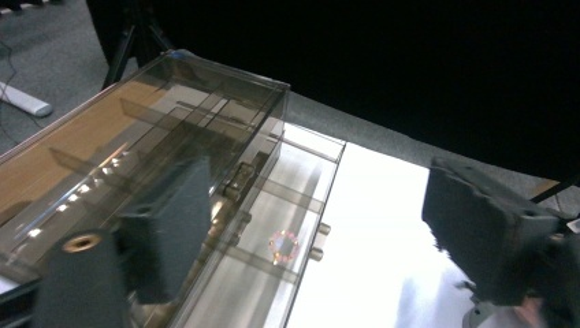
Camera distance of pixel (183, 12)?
About 122.2 centimeters from the camera.
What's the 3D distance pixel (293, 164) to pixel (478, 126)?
approx 109.5 centimeters
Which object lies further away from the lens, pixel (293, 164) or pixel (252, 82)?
I'd go with pixel (293, 164).
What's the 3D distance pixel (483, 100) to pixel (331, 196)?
Somewhere around 102.3 centimeters.
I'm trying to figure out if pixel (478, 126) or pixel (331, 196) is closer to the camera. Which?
Should be pixel (331, 196).
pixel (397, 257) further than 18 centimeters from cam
Yes.
